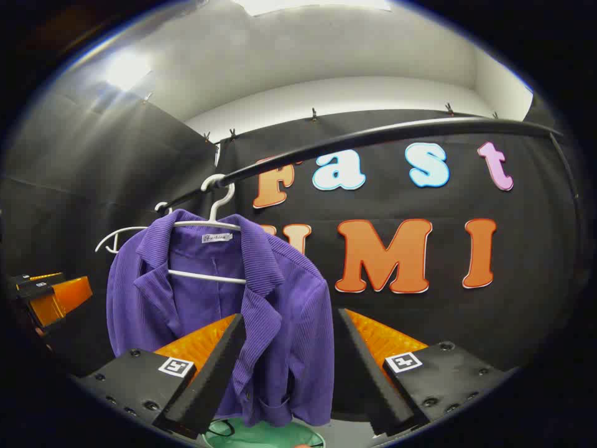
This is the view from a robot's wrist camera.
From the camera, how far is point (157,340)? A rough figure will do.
~10 in
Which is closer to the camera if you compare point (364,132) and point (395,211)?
point (364,132)
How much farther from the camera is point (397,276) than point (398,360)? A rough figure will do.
~24 in
